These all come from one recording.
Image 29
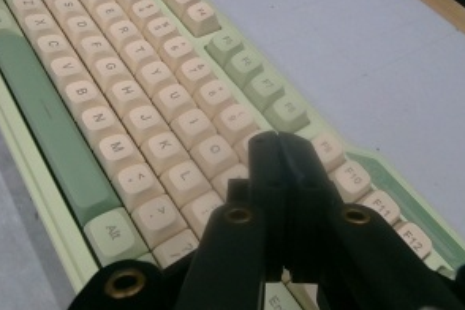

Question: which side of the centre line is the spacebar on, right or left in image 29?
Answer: left

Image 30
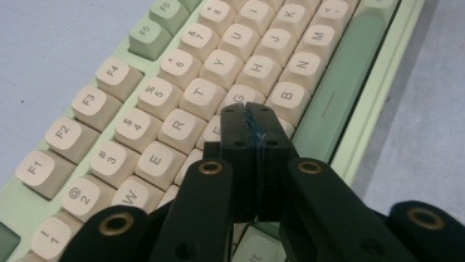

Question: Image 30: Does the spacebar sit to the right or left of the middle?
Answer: right

